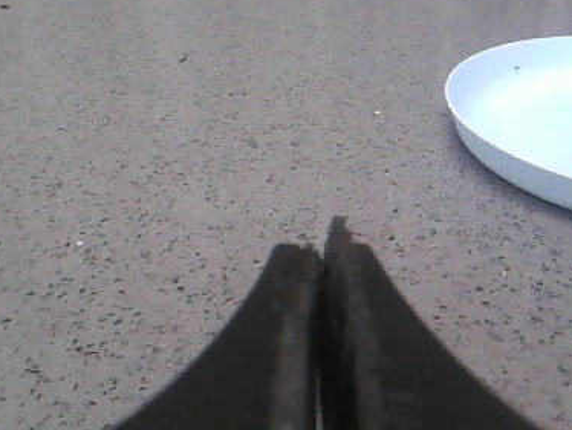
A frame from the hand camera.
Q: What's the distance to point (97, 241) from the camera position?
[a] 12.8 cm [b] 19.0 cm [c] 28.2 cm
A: c
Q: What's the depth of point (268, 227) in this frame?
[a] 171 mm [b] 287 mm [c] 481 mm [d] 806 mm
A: b
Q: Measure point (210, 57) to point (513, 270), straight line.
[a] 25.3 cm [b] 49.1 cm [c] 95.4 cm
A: a
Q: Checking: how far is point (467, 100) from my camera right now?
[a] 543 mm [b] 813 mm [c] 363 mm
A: c
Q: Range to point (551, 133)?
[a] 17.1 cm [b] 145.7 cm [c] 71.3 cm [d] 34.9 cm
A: d
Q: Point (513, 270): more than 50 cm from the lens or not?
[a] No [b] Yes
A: a
